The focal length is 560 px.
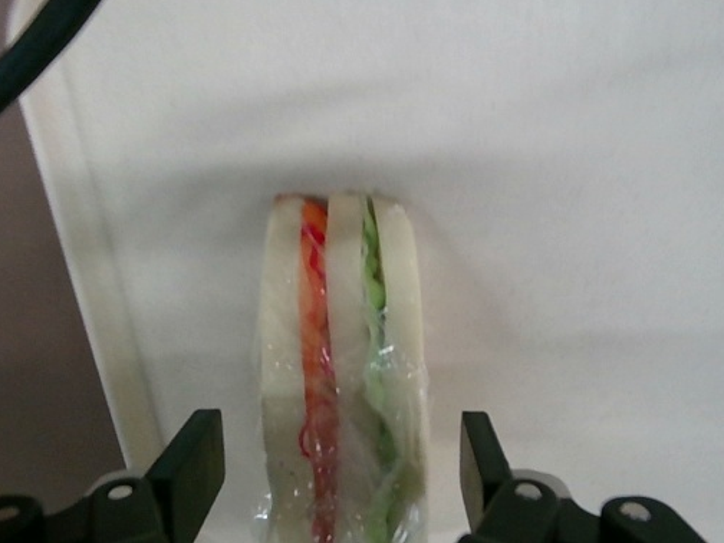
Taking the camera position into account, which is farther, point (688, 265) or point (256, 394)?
point (256, 394)

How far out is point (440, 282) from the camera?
0.200 metres

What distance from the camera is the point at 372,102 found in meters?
0.183

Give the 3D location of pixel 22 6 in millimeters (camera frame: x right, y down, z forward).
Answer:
(-115, -90, 189)

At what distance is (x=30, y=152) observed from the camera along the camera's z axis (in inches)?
8.22

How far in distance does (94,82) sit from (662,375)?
0.228 m

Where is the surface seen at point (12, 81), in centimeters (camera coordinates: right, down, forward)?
(-12.3, -6.7, 19.8)

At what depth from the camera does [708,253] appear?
18.3 cm

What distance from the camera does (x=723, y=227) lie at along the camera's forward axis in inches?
7.08

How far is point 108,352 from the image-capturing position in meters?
0.229

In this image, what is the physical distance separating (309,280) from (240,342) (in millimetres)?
67

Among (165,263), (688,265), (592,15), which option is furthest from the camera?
(165,263)

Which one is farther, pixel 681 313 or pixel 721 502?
pixel 721 502

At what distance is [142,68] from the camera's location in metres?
0.189

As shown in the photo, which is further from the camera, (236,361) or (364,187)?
(236,361)

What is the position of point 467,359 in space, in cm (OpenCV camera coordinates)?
(4.0, 3.3, 20.9)

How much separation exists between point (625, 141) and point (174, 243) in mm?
162

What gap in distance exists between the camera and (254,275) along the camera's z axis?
20.9 cm

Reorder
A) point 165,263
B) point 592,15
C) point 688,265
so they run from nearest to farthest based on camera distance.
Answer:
point 592,15 → point 688,265 → point 165,263

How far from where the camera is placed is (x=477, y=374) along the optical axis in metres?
0.210

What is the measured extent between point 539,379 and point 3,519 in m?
0.167

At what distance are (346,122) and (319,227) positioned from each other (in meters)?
0.038
